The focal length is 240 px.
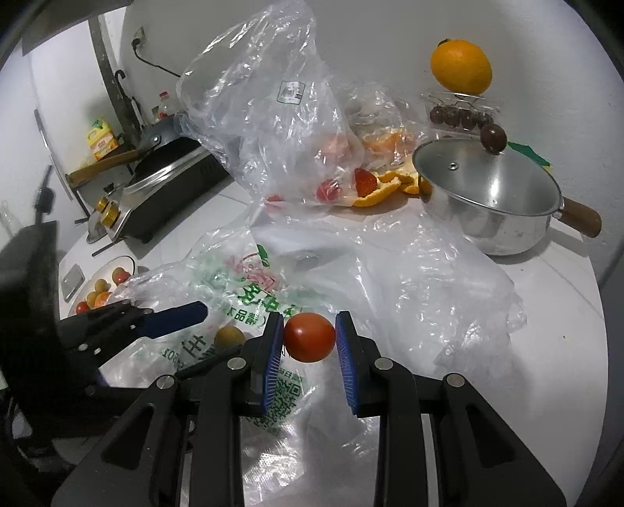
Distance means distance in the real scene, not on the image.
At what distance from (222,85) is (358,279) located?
10.59 inches

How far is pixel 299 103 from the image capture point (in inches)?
9.31

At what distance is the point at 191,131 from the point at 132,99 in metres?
0.882

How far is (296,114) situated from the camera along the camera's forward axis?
0.796 feet

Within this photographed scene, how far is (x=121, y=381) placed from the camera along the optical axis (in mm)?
162

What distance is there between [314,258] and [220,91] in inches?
9.24

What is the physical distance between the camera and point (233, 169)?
1.170ft

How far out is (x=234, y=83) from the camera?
8.80 inches

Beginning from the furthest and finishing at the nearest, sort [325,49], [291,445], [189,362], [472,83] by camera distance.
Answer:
1. [325,49]
2. [472,83]
3. [189,362]
4. [291,445]

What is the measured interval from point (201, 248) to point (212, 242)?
17mm

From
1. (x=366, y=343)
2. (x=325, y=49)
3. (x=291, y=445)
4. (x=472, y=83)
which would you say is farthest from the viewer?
(x=325, y=49)

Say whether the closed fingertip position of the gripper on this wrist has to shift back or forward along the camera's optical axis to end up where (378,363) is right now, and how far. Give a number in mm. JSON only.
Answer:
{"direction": "back", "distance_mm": 52}

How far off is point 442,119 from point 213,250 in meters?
0.372

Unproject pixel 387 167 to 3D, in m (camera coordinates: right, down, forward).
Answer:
(0.103, -0.115, 0.289)

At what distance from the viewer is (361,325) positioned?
0.541 feet

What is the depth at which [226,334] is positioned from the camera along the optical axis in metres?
0.168

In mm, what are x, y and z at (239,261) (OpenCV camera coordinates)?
(-68, 6, 226)

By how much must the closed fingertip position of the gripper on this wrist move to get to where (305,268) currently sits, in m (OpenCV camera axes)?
(-0.004, -0.027, 0.058)

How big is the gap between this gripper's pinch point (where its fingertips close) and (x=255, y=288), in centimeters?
11.1

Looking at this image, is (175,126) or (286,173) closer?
(286,173)

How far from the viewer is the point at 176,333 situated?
0.672 ft

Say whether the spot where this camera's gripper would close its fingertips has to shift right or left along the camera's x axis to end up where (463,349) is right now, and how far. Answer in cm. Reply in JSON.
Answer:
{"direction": "right", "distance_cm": 10.7}

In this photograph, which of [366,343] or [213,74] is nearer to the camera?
[366,343]

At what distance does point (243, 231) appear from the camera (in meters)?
0.219

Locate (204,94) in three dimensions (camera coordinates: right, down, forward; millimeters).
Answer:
(-130, -200, 228)
